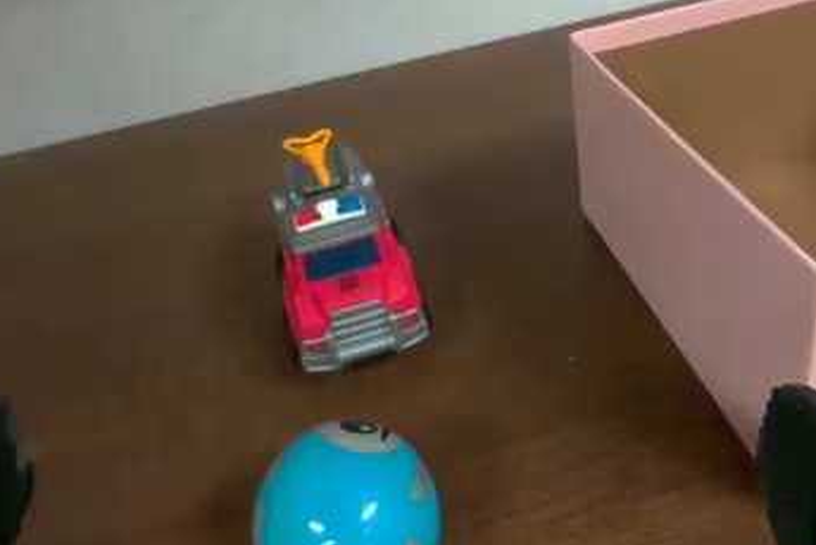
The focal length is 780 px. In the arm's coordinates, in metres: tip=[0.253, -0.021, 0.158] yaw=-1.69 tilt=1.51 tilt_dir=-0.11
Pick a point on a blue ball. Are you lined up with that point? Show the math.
Blue ball: pixel (346, 500)
Spot straight below the gripper: below the image
Offset right in the image ≈ -0.037 m
Offset up in the image ≈ 0.082 m
Image right, in the arm's axes = (cos(yaw), sin(yaw)) = (cos(-1.69), sin(-1.69)) = (-0.119, -0.993)
Image up, in the arm's axes = (-sin(yaw), cos(yaw)) = (0.993, -0.119)
Move = offset right × image right + offset up × image up = -0.037 × (-0.119, -0.993) + 0.082 × (0.993, -0.119) = (0.086, 0.027) m
Target = tip + move = (0.253, -0.021) + (0.086, 0.027) = (0.339, 0.006) m
Distance to move = √(0.086² + 0.027²) = 0.090 m
Lined up (within 0.02 m)? 0.090 ≥ 0.02, so no
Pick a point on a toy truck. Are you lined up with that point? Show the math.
Toy truck: pixel (358, 315)
Spot straight below the gripper: below the image
Offset right in the image ≈ -0.041 m
Offset up in the image ≈ 0.186 m
Image right, in the arm's axes = (cos(yaw), sin(yaw)) = (cos(-1.69), sin(-1.69)) = (-0.119, -0.993)
Image up, in the arm's axes = (-sin(yaw), cos(yaw)) = (0.993, -0.119)
Move = offset right × image right + offset up × image up = -0.041 × (-0.119, -0.993) + 0.186 × (0.993, -0.119) = (0.190, 0.019) m
Target = tip + move = (0.253, -0.021) + (0.190, 0.019) = (0.443, -0.002) m
Distance to move = √(0.190² + 0.019²) = 0.191 m
Lined up (within 0.02 m)? 0.191 ≥ 0.02, so no
